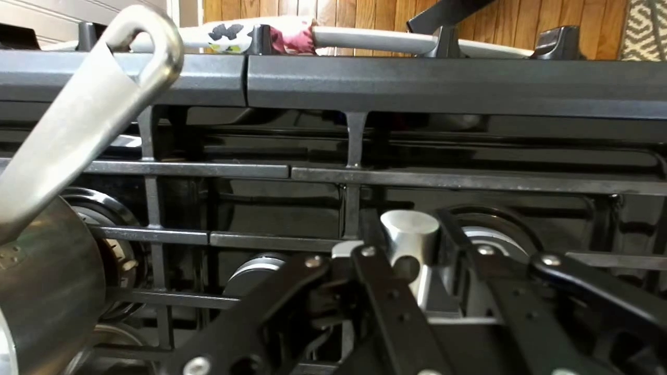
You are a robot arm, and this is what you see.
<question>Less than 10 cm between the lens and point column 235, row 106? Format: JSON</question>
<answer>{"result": false}</answer>
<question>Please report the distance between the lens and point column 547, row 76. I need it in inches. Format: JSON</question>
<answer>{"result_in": 9.4}</answer>
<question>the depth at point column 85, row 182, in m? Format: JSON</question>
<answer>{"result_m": 0.337}</answer>
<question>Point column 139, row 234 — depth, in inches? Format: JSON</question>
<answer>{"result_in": 11.2}</answer>
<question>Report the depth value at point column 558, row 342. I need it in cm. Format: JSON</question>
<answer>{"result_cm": 7.8}</answer>
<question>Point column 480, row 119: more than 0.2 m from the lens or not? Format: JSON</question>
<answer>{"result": true}</answer>
